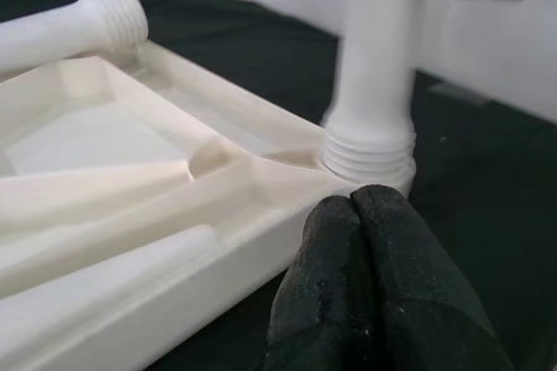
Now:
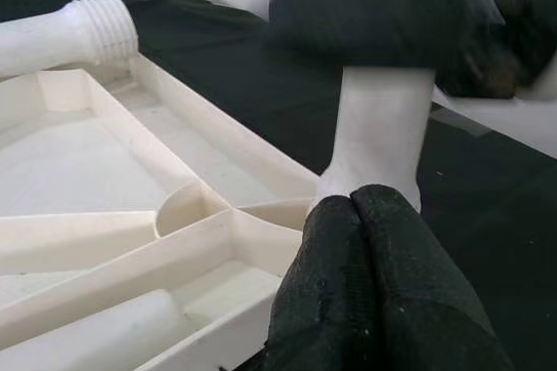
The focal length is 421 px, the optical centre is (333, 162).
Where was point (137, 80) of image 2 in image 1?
[146, 66]
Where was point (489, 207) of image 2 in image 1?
[485, 167]
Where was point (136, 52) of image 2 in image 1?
[146, 40]
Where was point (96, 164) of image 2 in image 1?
[117, 138]
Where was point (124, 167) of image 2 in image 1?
[142, 140]
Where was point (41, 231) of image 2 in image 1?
[71, 190]
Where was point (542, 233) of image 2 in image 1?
[535, 188]
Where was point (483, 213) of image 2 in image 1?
[479, 172]
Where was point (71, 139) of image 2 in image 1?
[93, 118]
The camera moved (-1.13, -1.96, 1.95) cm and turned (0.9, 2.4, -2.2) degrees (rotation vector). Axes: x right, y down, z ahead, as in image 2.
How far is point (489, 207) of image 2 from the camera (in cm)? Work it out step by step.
In image 1: (485, 167)
Lens distortion: small
Corrected for the turn = (485, 167) rotated by (-0.9, -2.4, 2.2) degrees = (465, 179)
Shift in y = 179 - 207 = -28 px
Pixels from centre = 179 - 162 = 17 px
Depth = (focal length × move down - pixels from centre × move ahead) / shift = (421 × (-1.96) - 17 × 1.95) / (-28) = (-825.16 - 33.15) / (-28) = -858.31 / (-28) = 30.7 cm
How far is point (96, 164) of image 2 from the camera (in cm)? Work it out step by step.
In image 1: (117, 138)
Lens distortion: small
Corrected for the turn = (117, 138) rotated by (-0.9, -2.4, 2.2) degrees = (95, 135)
Shift in y = 135 - 164 = -29 px
Pixels from centre = 135 - 162 = -27 px
Depth = (focal length × move down - pixels from centre × move ahead) / shift = (421 × (-1.96) - (-27) × 1.95) / (-29) = (-825.16 - (-52.65)) / (-29) = -772.51 / (-29) = 26.6 cm
